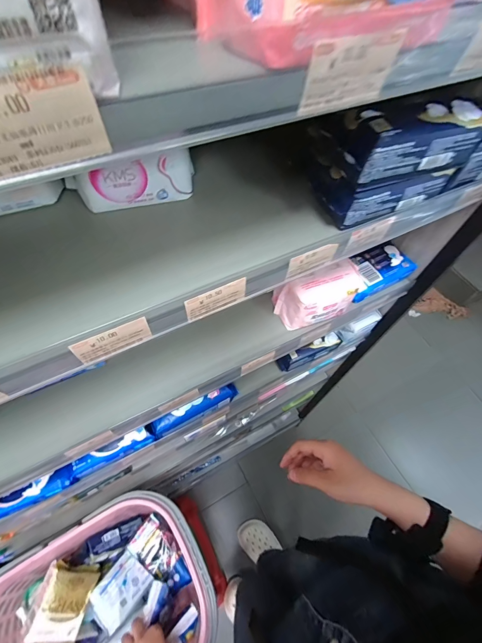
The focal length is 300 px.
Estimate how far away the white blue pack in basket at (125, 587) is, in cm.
62.4
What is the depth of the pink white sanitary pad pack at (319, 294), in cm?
44.9
